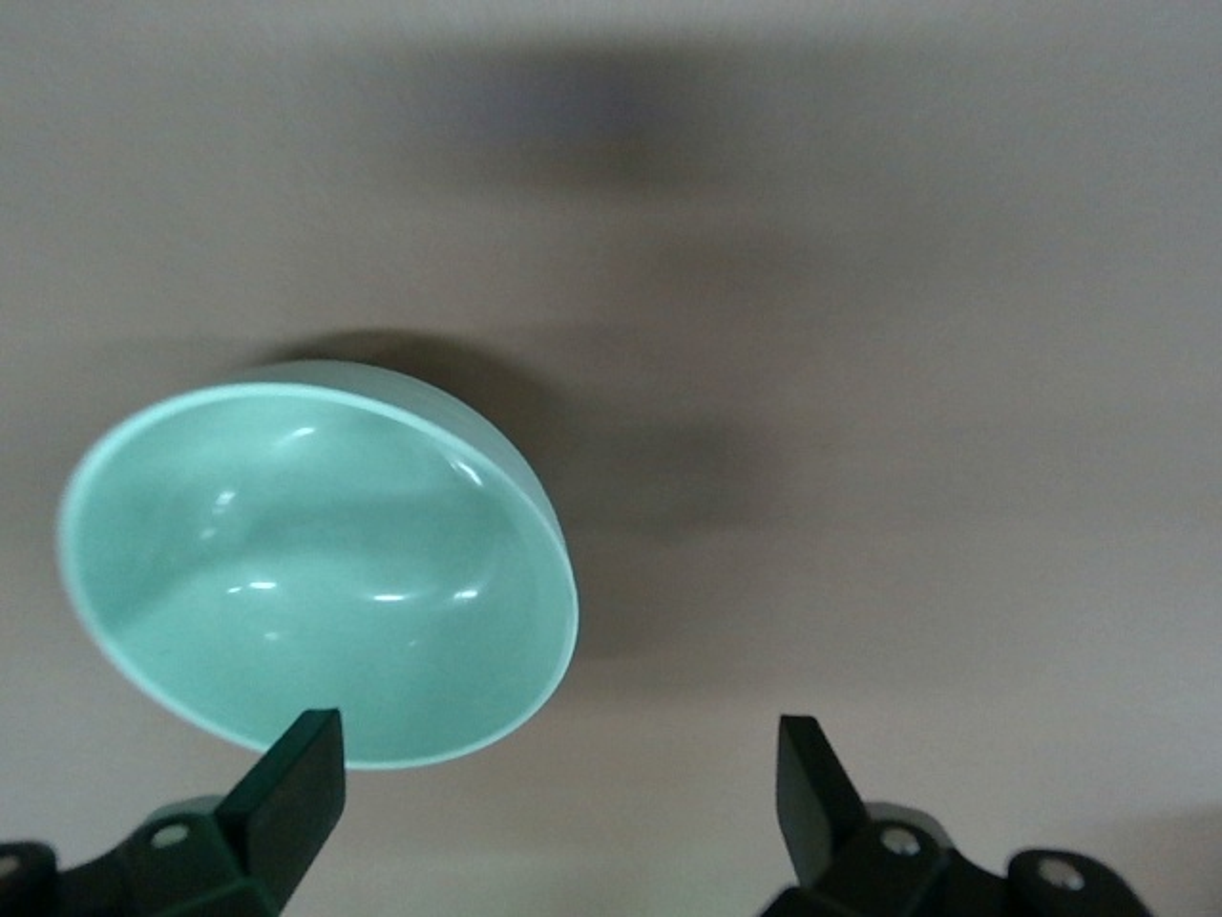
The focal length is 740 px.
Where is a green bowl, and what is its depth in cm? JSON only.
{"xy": [298, 535], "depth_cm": 24.3}
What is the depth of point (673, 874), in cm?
36.2
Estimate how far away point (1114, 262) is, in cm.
20.7
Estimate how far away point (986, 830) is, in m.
0.346
